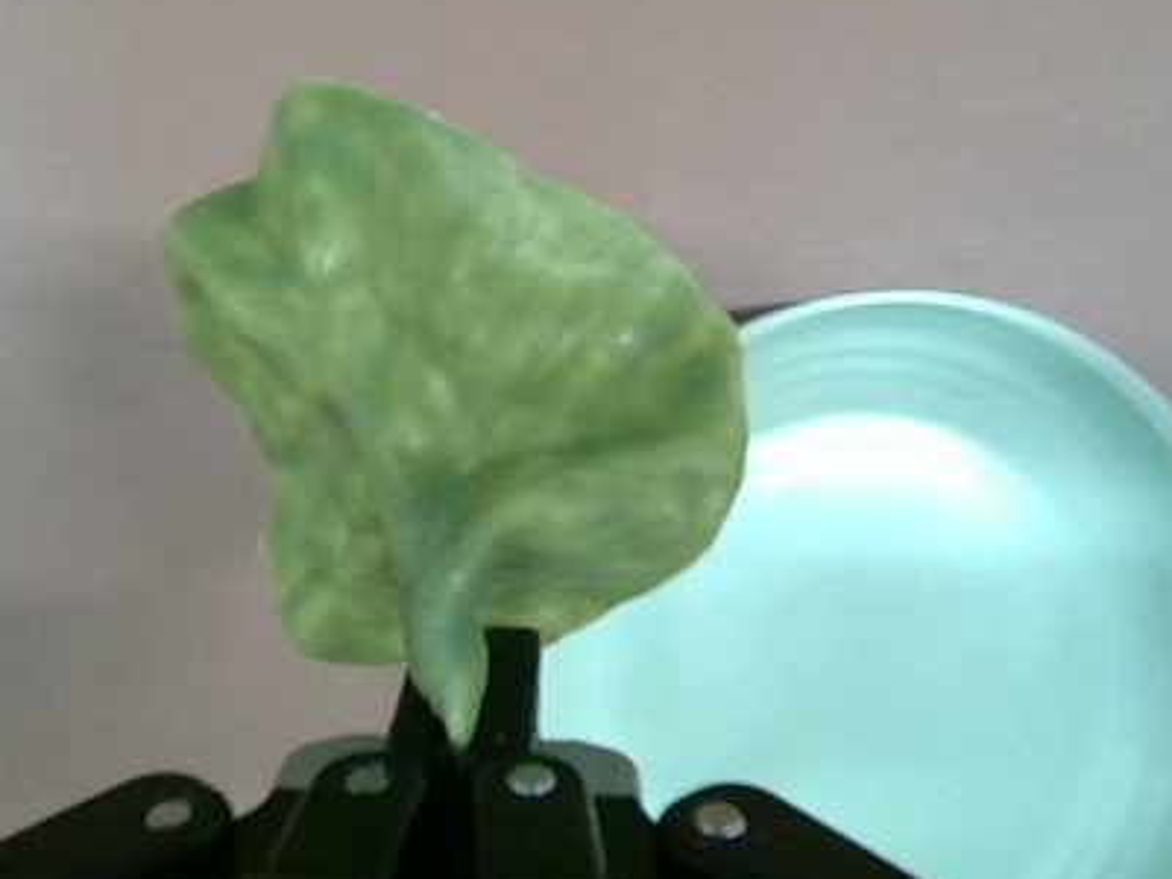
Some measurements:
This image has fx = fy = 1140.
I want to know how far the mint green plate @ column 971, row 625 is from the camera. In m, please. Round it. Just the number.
0.29
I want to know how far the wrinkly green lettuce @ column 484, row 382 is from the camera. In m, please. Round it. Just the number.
0.13
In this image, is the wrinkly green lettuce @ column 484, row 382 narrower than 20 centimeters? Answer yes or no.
Yes.
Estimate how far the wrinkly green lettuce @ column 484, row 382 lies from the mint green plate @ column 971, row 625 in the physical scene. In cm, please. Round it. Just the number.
21
